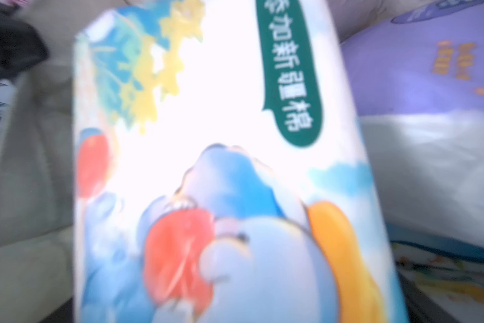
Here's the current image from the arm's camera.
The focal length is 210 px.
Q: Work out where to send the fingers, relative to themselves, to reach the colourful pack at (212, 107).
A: Move the gripper 1.0 cm to the left, 6.9 cm up and 0.8 cm back.
